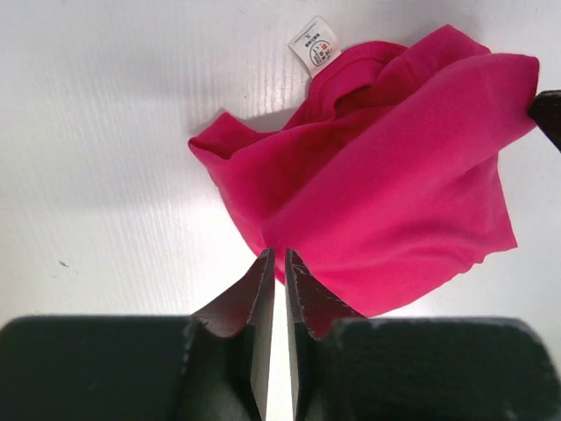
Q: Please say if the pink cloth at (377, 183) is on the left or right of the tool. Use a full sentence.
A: With the gripper as reference, the pink cloth at (377, 183) sits to the right.
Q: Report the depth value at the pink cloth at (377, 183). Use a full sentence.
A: The pink cloth at (377, 183) appears at a camera distance of 17.1 centimetres.
